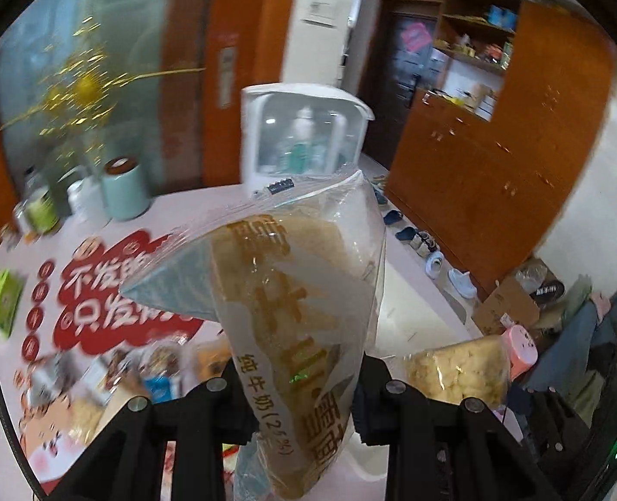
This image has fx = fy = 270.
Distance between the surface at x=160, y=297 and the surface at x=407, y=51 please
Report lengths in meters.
3.275 meters

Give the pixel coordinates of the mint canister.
x=124, y=190

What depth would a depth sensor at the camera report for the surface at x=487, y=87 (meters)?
1.329 meters

